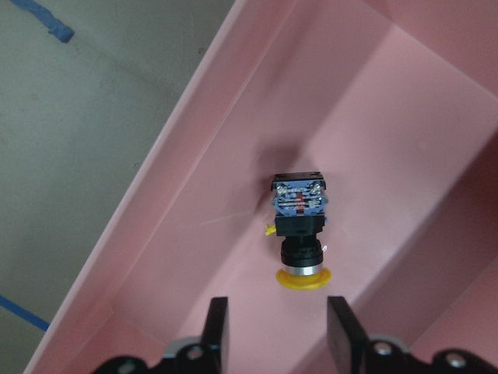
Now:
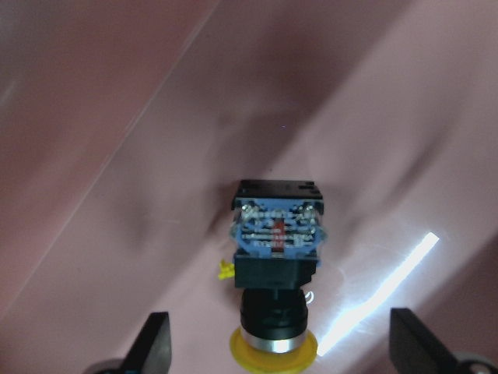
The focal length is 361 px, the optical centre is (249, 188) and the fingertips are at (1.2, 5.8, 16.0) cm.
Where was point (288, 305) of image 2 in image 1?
[309, 246]
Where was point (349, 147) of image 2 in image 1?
[339, 149]
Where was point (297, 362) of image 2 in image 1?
[318, 280]
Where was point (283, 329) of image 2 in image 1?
[308, 260]
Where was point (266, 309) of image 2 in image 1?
[296, 248]
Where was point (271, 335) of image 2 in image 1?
[301, 264]
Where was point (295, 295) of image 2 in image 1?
[313, 239]
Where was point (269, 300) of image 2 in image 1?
[298, 243]
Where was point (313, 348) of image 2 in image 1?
[327, 273]
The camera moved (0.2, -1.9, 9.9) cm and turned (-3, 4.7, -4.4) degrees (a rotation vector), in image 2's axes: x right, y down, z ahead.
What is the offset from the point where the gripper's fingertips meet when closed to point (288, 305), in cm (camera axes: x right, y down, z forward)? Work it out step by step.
Same point in image 1: (309, 246)
Lens distortion: small
Without the rotation = (309, 246) rotated by (3, -4.7, 4.4) degrees = (275, 230)
Disparity in y = 230 − 305 = -75 px
Pixels from centre = 230 − 188 = 42 px
Depth = (focal length × move down − pixels from centre × move ahead) ÷ disparity = (361 × (-1.9) − 42 × 9.9) ÷ (-75) = (-685.9 − 415.8) ÷ (-75) = -1101.7 ÷ (-75) = 14.7 cm
Right of the camera = (x − centre x) × depth ÷ focal length = (288 − 249) × 14.7 ÷ 361 = 1.6 cm
Down from the camera = (y − centre y) × depth ÷ focal length = (305 − 188) × 14.7 ÷ 361 = 4.8 cm
Offset = (right, down, depth) − fingertips = (1.6, 4.8, 14.7) − (1.2, 5.8, 16.0) = (0.4, -1.0, -1.3) cm
If I closed now, would that point be between the fingertips? maybe
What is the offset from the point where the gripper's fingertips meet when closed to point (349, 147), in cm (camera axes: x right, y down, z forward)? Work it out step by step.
Same point in image 1: (339, 149)
Lens distortion: small
Without the rotation = (339, 149) rotated by (3, -4.7, 4.4) degrees = (312, 136)
Disparity in x = 312 − 349 = -37 px
Pixels from centre = 312 − 249 = 63 px
Depth = (focal length × move right − pixels from centre × move ahead) ÷ disparity = (361 × 0.2 − 63 × 9.9) ÷ (-37) = (72.2 − 623.7) ÷ (-37) = -551.5 ÷ (-37) = 14.9 cm
Right of the camera = (x − centre x) × depth ÷ focal length = (349 − 249) × 14.9 ÷ 361 = 4.1 cm
Down from the camera = (y − centre y) × depth ÷ focal length = (147 − 188) × 14.9 ÷ 361 = -1.7 cm
Offset = (right, down, depth) − fingertips = (4.1, -1.7, 14.9) − (1.2, 5.8, 16.0) = (2.9, -7.5, -1.1) cm
If I closed now, would that point be between the fingertips? no
